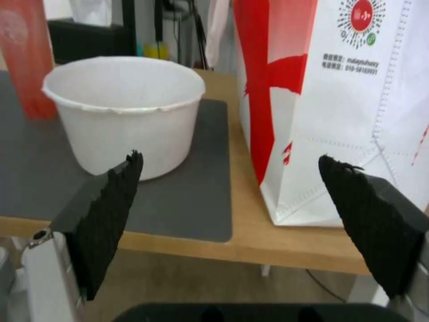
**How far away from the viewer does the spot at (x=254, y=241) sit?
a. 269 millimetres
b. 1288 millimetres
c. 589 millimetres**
a.

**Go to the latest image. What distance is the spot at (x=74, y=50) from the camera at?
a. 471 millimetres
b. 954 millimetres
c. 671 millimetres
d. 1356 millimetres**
c.

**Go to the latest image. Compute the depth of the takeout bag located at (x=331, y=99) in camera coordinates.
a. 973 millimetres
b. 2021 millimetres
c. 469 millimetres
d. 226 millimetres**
d.

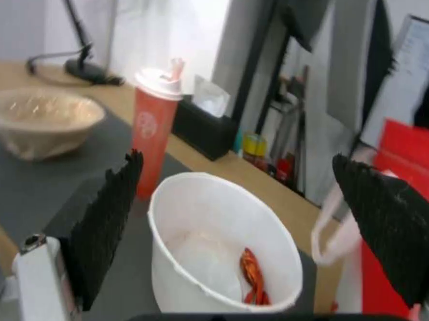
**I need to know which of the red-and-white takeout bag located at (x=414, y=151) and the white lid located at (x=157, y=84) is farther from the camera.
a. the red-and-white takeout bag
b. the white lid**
b.

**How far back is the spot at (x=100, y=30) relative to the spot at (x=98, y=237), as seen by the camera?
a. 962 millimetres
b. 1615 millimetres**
a.

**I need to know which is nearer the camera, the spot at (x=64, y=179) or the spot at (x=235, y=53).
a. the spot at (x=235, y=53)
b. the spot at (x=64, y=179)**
b.

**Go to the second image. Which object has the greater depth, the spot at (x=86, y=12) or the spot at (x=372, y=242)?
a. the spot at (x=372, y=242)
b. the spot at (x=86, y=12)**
b.

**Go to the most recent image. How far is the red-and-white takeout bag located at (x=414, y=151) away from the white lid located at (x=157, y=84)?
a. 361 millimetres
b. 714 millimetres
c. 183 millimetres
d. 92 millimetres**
a.

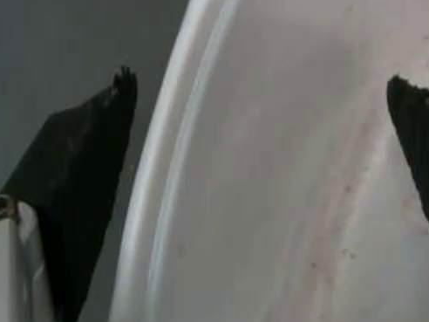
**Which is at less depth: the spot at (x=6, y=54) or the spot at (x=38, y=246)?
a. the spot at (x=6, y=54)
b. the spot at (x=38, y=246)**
b.

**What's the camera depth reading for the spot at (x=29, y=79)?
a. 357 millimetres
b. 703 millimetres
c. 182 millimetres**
c.

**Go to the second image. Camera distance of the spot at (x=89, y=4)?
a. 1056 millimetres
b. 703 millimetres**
a.

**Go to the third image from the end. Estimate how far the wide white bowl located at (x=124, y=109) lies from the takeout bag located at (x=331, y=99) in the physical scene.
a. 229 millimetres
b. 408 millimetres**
a.

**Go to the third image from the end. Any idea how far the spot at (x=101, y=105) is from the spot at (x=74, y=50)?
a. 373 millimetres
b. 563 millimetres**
a.

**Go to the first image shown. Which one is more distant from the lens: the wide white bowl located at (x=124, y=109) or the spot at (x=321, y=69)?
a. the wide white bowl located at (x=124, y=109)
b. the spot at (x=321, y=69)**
a.

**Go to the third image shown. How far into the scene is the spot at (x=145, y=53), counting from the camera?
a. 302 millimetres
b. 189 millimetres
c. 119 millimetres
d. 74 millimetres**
b.

